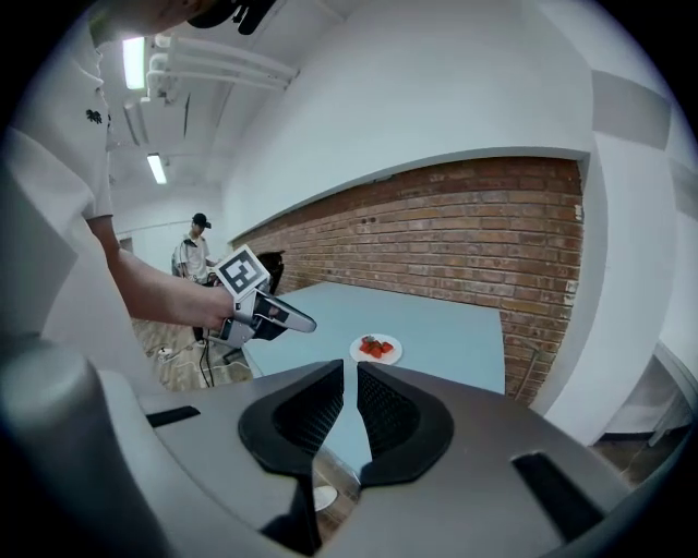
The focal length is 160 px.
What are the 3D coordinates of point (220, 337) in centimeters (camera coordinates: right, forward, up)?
(-20.8, 21.8, -9.5)

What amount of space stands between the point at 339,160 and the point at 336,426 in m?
1.123

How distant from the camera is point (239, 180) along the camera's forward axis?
6.595 ft

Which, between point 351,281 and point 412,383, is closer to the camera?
point 412,383

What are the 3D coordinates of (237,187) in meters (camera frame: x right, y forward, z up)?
(-1.770, 2.113, 1.430)

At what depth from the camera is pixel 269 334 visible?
0.944 ft

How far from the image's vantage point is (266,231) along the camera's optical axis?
1983 mm

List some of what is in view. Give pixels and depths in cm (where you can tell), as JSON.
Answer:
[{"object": "plate", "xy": [363, 354], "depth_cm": 43.4}, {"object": "person", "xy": [196, 254]}]

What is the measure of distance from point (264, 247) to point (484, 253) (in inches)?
93.20

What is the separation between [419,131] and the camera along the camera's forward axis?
53.1 cm

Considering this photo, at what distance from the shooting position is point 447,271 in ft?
2.358

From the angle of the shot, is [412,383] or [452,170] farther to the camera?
[452,170]

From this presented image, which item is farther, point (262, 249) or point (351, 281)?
point (262, 249)

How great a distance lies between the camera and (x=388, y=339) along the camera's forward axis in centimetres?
49.7

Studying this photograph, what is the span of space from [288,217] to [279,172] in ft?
1.446

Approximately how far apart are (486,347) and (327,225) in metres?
1.163

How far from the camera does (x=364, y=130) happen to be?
0.683 metres

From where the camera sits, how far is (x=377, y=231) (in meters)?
0.934
